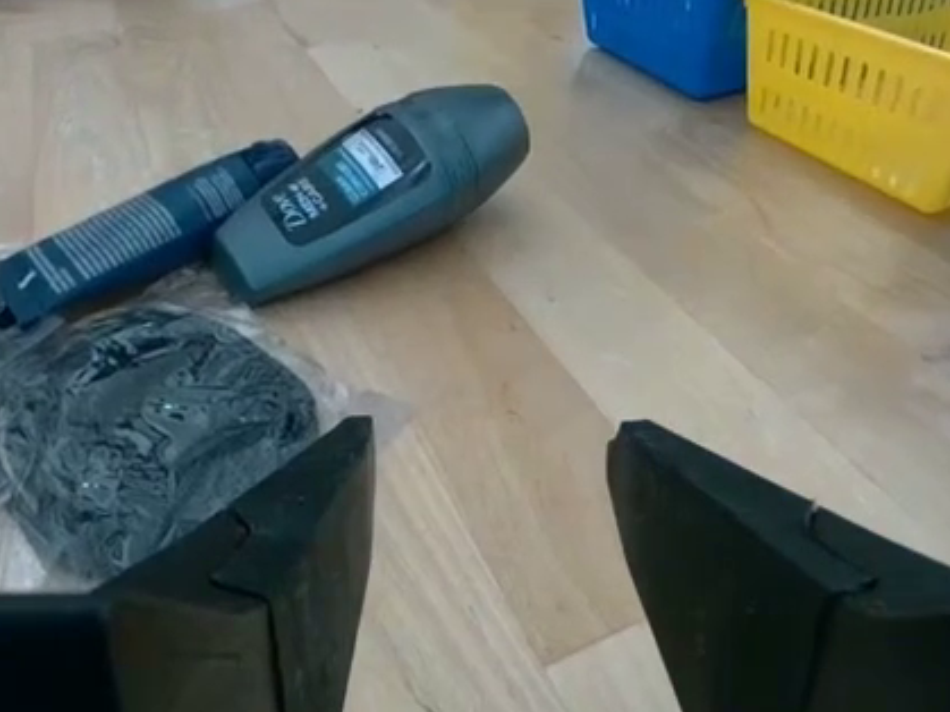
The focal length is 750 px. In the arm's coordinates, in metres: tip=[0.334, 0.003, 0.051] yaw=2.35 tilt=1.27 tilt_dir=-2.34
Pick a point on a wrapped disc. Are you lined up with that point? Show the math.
Wrapped disc: pixel (143, 418)
Where the gripper would land, going straight down: (495, 660)
Offset right in the picture ~ -0.080 m
Offset up in the picture ~ 0.051 m
Picture right, in the arm's axes = (cos(yaw), sin(yaw)) = (cos(2.35), sin(2.35)) = (-0.703, 0.711)
Picture up, in the arm's axes = (-sin(yaw), cos(yaw)) = (-0.711, -0.703)
Move = offset right * picture right + offset up * picture up = -0.080 * (-0.703, 0.711) + 0.051 * (-0.711, -0.703) = (0.020, -0.093) m
Target = tip + move = (0.334, 0.003) + (0.020, -0.093) = (0.354, -0.090) m
Distance to move = sqrt(0.020**2 + (-0.093)**2) = 0.095 m
Lined up (within 0.02 m)? 0.095 >= 0.02, so no
